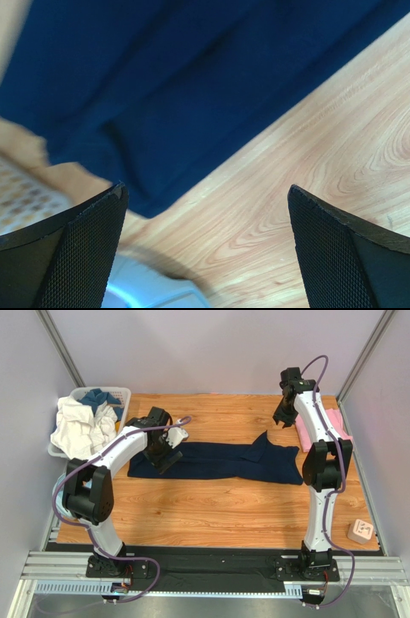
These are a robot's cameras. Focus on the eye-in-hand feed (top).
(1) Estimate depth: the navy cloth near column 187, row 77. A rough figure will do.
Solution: 0.20 m
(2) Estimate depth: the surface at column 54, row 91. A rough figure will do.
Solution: 0.22 m
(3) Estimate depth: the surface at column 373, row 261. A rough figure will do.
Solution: 0.07 m
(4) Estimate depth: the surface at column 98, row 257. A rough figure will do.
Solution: 0.11 m
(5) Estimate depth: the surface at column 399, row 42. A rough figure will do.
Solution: 0.16 m
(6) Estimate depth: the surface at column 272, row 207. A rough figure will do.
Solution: 0.25 m
